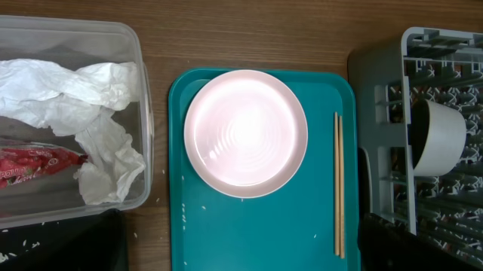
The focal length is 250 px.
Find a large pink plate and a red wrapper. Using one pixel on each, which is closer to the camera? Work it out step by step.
Large pink plate: pixel (247, 132), depth ≈ 37.7 cm
Red wrapper: pixel (32, 160), depth ≈ 24.3 cm
Depths: 24.3 < 37.7
Closer: red wrapper
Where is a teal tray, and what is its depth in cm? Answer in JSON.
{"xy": [267, 232], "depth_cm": 38.3}
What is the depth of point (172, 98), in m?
0.34
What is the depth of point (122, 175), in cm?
23.6
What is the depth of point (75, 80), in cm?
28.7
